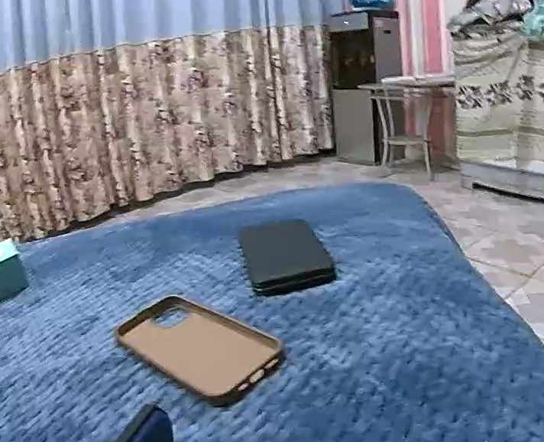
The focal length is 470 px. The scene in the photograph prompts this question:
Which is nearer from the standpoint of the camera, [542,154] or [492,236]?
[492,236]

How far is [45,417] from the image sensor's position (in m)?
0.296

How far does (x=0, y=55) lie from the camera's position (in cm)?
203.3

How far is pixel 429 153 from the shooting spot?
260.6 centimetres

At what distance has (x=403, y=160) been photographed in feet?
9.418

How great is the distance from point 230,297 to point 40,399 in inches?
7.61

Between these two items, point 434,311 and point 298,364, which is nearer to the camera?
point 298,364

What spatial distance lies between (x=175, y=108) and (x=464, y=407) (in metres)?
2.687

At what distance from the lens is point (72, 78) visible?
7.485 feet

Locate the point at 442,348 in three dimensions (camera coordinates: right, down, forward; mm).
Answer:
(115, 86, 297)

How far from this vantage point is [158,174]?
274.8 cm

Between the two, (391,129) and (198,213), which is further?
(391,129)

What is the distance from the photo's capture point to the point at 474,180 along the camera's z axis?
2.216 m

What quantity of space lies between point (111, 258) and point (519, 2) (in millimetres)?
2044

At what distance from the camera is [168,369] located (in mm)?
321

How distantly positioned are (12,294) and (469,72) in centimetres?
214.2

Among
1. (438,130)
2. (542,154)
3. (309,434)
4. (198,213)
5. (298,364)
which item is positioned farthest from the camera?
(438,130)

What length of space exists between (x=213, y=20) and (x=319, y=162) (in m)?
1.187

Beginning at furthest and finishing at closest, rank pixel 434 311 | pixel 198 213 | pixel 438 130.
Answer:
1. pixel 438 130
2. pixel 198 213
3. pixel 434 311

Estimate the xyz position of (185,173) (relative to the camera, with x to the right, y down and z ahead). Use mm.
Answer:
(-534, -294, 2849)

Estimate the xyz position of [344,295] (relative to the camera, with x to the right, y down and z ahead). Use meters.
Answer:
(0.061, 0.063, 0.392)

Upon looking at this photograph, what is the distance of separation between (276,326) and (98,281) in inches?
9.63

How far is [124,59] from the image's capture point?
2456mm
